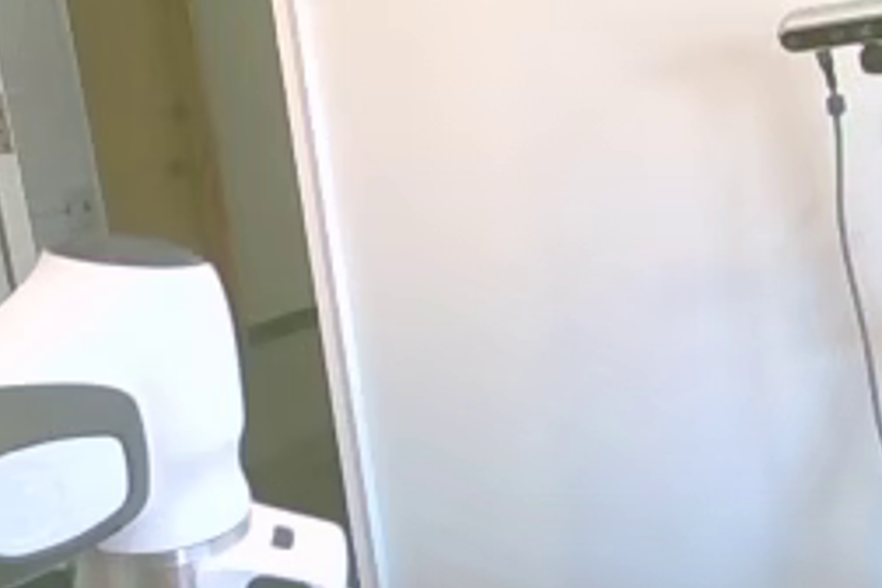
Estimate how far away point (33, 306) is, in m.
0.562
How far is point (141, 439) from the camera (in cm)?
57.0
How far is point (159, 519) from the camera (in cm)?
60.4
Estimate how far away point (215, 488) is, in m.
0.616
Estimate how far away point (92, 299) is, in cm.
56.4
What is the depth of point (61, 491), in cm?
54.7
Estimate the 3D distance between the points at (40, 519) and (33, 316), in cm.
8.2
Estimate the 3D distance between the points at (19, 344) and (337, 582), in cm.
18.0
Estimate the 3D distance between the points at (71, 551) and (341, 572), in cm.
13.4
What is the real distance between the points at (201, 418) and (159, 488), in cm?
3.5
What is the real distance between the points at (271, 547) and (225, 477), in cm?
4.4
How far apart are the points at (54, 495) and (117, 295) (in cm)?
8.5
